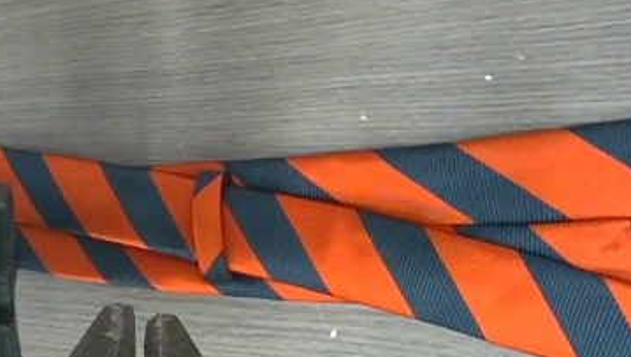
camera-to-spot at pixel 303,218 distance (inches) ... 11.6
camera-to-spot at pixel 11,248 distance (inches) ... 9.4
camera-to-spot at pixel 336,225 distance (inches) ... 11.5
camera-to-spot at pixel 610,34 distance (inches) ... 10.6
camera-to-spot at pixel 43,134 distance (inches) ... 13.4
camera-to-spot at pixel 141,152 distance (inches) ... 12.8
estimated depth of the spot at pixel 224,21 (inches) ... 12.1
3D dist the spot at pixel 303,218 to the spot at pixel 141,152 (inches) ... 3.2
